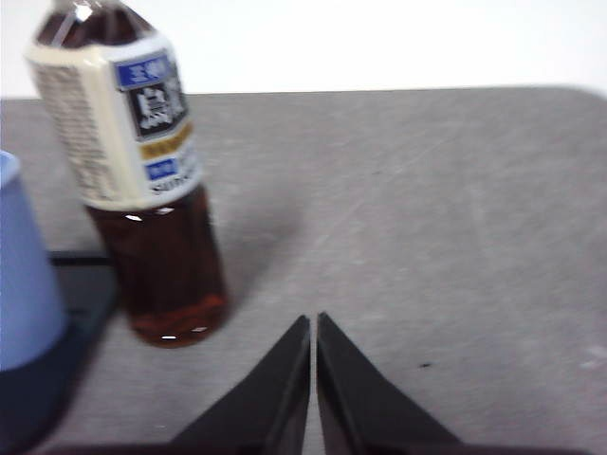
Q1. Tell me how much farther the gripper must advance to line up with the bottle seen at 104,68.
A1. 0.08 m

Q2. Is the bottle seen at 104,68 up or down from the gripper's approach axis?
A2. up

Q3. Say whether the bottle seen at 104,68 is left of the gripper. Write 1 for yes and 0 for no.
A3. 1

